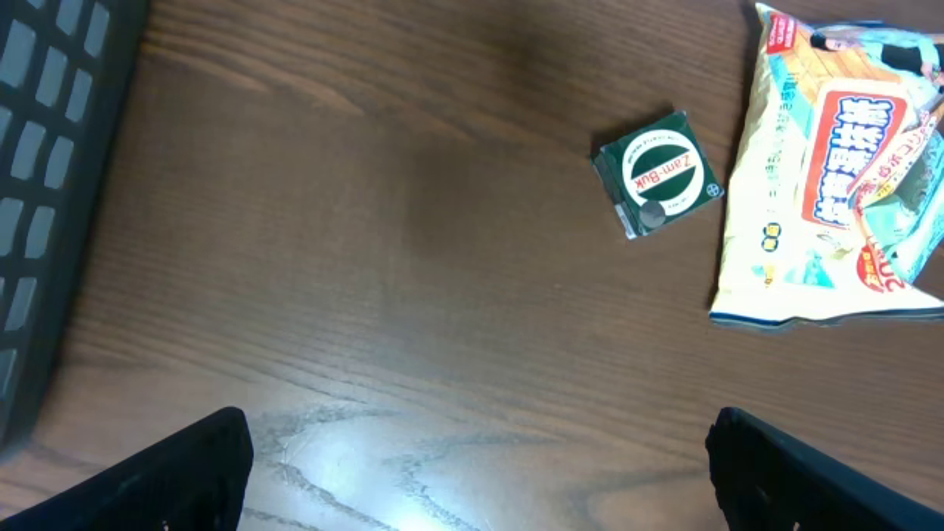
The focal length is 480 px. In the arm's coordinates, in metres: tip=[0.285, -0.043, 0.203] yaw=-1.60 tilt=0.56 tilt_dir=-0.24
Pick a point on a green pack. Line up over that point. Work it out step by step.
Green pack: pixel (654, 168)
Spot straight below the gripper: (429, 349)
Offset right in the image ≈ 0.139 m
Offset up in the image ≈ 0.115 m
Image right, in the arm's axes = (cos(yaw), sin(yaw)) = (cos(-1.60), sin(-1.60)) = (-0.029, -1.000)
Image up, in the arm's axes = (-sin(yaw), cos(yaw)) = (1.000, -0.029)
Move = offset right · image right + offset up · image up = 0.139 · (-0.029, -1.000) + 0.115 · (1.000, -0.029) = (0.111, -0.142) m
New position = tip + move = (0.285, -0.043) + (0.111, -0.142) = (0.396, -0.185) m
Distance to move = √(0.111² + (-0.142)²) = 0.180 m
Lined up before the move (within 0.02 m)? 0.180 ≥ 0.02, so no
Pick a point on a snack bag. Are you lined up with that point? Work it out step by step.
Snack bag: pixel (834, 230)
Spot straight below the gripper: (429, 349)
Offset right in the image ≈ 0.248 m
Offset up in the image ≈ 0.076 m
Image right, in the arm's axes = (cos(yaw), sin(yaw)) = (cos(-1.60), sin(-1.60)) = (-0.029, -1.000)
Image up, in the arm's axes = (-sin(yaw), cos(yaw)) = (1.000, -0.029)
Move = offset right · image right + offset up · image up = 0.248 · (-0.029, -1.000) + 0.076 · (1.000, -0.029) = (0.069, -0.250) m
New position = tip + move = (0.285, -0.043) + (0.069, -0.250) = (0.354, -0.293) m
Distance to move = √(0.069² + (-0.250)²) = 0.259 m
Lined up (within 0.02 m)? 0.259 ≥ 0.02, so no
